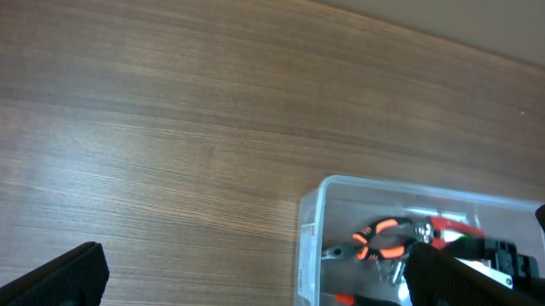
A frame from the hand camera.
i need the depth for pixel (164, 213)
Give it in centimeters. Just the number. 39.0
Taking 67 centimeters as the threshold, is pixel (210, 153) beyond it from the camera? nope
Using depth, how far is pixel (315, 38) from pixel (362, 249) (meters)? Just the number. 0.324
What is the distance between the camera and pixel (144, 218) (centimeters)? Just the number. 38.3
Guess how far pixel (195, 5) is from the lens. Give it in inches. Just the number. 18.4
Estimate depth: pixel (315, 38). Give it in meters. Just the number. 0.503
